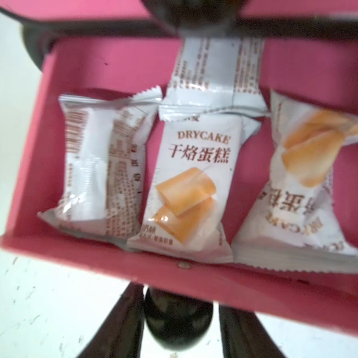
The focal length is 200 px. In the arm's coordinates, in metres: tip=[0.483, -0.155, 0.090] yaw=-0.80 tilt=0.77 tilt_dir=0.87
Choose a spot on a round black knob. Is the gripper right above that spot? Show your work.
Round black knob: pixel (175, 328)
Going straight down, the gripper lands at: (182, 290)
Offset right in the picture ≈ 0.000 m
Offset up in the picture ≈ -0.007 m
Picture right, in the arm's axes = (cos(yaw), sin(yaw)) = (cos(-0.80), sin(-0.80)) = (0.697, -0.717)
Picture up, in the arm's axes = (-sin(yaw), cos(yaw)) = (0.717, 0.697)
Move = offset right × picture right + offset up × picture up = 0.000 × (0.697, -0.717) + (-0.007) × (0.717, 0.697) = (-0.005, -0.005) m
Goal = tip + move = (0.483, -0.155) + (-0.005, -0.005) = (0.478, -0.160) m
Length of the move = √((-0.005)² + (-0.005)²) = 0.007 m
Lined up (within 0.02 m)? 0.007 < 0.02, so yes
